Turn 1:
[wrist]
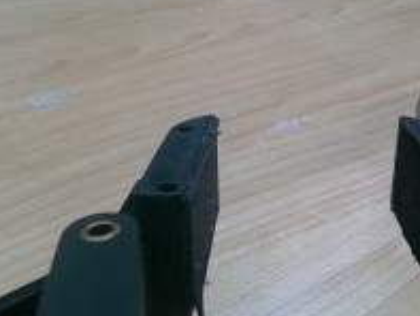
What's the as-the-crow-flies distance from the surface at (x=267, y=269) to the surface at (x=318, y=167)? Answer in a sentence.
In the real scene, the surface at (x=267, y=269) and the surface at (x=318, y=167) are separated by 6 cm, point to point.

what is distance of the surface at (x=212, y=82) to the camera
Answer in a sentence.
Measured from the camera, the surface at (x=212, y=82) is 26 cm away.

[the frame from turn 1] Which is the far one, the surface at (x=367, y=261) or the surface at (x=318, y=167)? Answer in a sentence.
Comparing how far the surface at (x=367, y=261) and the surface at (x=318, y=167) are from the camera, the farther is the surface at (x=318, y=167).

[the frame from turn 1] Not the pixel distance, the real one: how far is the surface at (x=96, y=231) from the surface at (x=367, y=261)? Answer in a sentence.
The estimated distance from the surface at (x=367, y=261) to the surface at (x=96, y=231) is 12 cm.

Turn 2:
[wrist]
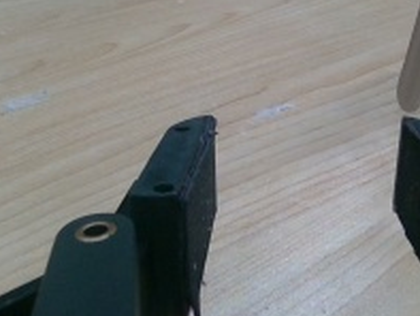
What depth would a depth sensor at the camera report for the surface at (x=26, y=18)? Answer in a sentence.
The surface at (x=26, y=18) lies at roughly 32 cm from the camera.

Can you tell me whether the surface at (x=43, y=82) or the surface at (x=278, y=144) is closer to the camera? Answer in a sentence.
Looking at the surface at (x=43, y=82) and the surface at (x=278, y=144), what sits nearer the lens is the surface at (x=278, y=144).

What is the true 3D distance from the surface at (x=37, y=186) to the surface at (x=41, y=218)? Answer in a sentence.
Going straight from the surface at (x=37, y=186) to the surface at (x=41, y=218) covers 2 cm.

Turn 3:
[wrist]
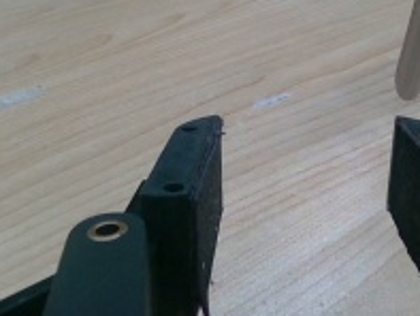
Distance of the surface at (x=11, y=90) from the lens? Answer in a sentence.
Measured from the camera, the surface at (x=11, y=90) is 25 cm away.

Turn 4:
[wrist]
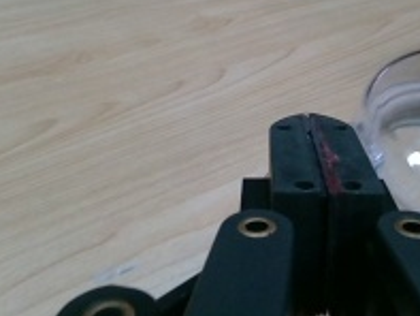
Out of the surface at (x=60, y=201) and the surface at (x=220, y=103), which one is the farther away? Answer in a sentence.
In terms of distance to the camera, between the surface at (x=60, y=201) and the surface at (x=220, y=103) the larger belongs to the surface at (x=220, y=103).

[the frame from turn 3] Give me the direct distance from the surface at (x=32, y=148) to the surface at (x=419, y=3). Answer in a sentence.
The real-world distance between the surface at (x=32, y=148) and the surface at (x=419, y=3) is approximately 17 cm.

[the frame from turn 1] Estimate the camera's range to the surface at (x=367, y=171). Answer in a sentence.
As far as I can tell, the surface at (x=367, y=171) is 20 cm from the camera.

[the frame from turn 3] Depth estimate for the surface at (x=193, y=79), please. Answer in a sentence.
The distance between the lens and the surface at (x=193, y=79) is 24 cm.

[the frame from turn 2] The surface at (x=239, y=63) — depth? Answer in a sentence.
Seen from the camera, the surface at (x=239, y=63) lies at a depth of 26 cm.

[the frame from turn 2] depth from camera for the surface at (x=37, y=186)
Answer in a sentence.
In camera coordinates, the surface at (x=37, y=186) has a depth of 20 cm.

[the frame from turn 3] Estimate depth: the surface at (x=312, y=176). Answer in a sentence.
From where the picture was taken, the surface at (x=312, y=176) is about 18 cm away.

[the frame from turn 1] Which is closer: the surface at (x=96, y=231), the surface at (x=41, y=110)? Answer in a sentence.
Between the surface at (x=96, y=231) and the surface at (x=41, y=110), the one that comes first in depth is the surface at (x=96, y=231).

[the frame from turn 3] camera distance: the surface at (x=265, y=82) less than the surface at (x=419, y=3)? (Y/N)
N

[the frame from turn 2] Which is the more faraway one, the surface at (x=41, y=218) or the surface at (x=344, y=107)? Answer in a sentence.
Of the surface at (x=41, y=218) and the surface at (x=344, y=107), the more remote from the camera is the surface at (x=344, y=107).

